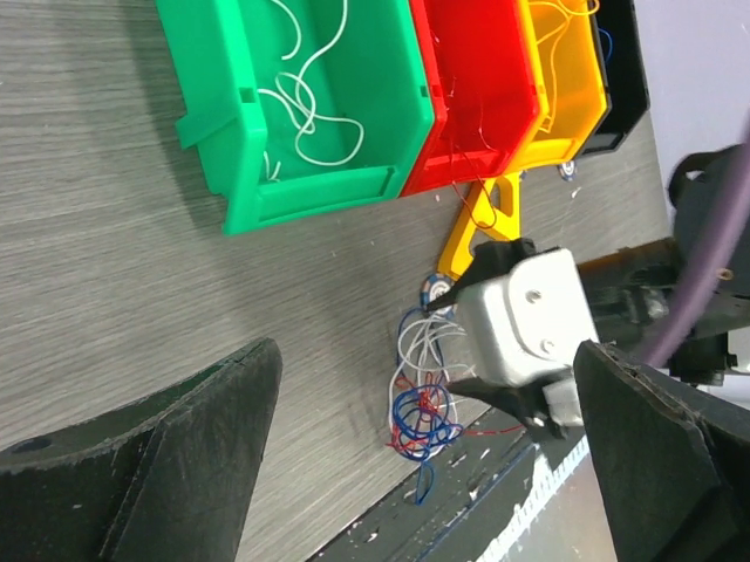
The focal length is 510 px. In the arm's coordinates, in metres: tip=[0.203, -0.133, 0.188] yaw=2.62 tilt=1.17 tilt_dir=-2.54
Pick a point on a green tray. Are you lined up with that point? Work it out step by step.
Green tray: pixel (231, 35)
Spot straight below the gripper: (198, 341)
Gap right in the image ≈ -0.024 m, after correcting for the viewing angle (in raw pixels, the point is right of the landing spot)
Gap up in the image ≈ 0.129 m
Image right, in the arm's axes = (cos(yaw), sin(yaw)) = (cos(2.62), sin(2.62)) = (-0.867, 0.498)
Image up, in the arm's axes = (-sin(yaw), cos(yaw)) = (-0.498, -0.867)
Move = gap right * image right + gap up * image up = -0.024 * (-0.867, 0.498) + 0.129 * (-0.498, -0.867) = (-0.043, -0.124) m
Goal = tip + move = (0.203, -0.133) + (-0.043, -0.124) = (0.160, -0.257) m
Distance to move = sqrt((-0.043)^2 + (-0.124)^2) = 0.131 m
Lined up (within 0.02 m)? 0.131 >= 0.02, so no
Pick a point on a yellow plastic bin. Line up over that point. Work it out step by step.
Yellow plastic bin: pixel (573, 79)
Spot straight below the gripper: (198, 341)
Gap right in the image ≈ 0.306 m
Gap up in the image ≈ 0.245 m
Image right, in the arm's axes = (cos(yaw), sin(yaw)) = (cos(2.62), sin(2.62)) = (-0.867, 0.498)
Image up, in the arm's axes = (-sin(yaw), cos(yaw)) = (-0.498, -0.867)
Move = gap right * image right + gap up * image up = 0.306 * (-0.867, 0.498) + 0.245 * (-0.498, -0.867) = (-0.387, -0.060) m
Goal = tip + move = (0.203, -0.133) + (-0.387, -0.060) = (-0.184, -0.193) m
Distance to move = sqrt((-0.387)^2 + (-0.060)^2) = 0.392 m
Lined up already (within 0.02 m)? 0.392 >= 0.02, so no
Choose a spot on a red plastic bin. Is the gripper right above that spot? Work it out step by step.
Red plastic bin: pixel (470, 29)
Spot straight below the gripper: (198, 341)
Gap right in the image ≈ 0.178 m
Gap up in the image ≈ 0.243 m
Image right, in the arm's axes = (cos(yaw), sin(yaw)) = (cos(2.62), sin(2.62)) = (-0.867, 0.498)
Image up, in the arm's axes = (-sin(yaw), cos(yaw)) = (-0.498, -0.867)
Move = gap right * image right + gap up * image up = 0.178 * (-0.867, 0.498) + 0.243 * (-0.498, -0.867) = (-0.275, -0.122) m
Goal = tip + move = (0.203, -0.133) + (-0.275, -0.122) = (-0.072, -0.255) m
Distance to move = sqrt((-0.275)^2 + (-0.122)^2) = 0.301 m
Lined up (within 0.02 m)? 0.301 >= 0.02, so no
